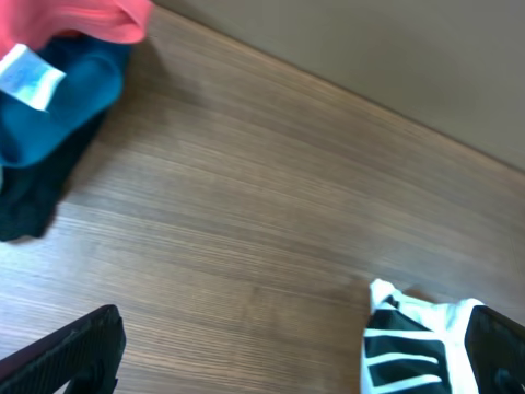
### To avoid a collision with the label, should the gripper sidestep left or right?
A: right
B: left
A

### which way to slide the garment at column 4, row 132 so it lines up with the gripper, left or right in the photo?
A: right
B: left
A

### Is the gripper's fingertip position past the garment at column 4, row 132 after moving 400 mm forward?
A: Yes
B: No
A

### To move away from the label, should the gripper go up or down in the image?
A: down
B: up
A

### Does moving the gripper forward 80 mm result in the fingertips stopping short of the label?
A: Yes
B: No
A

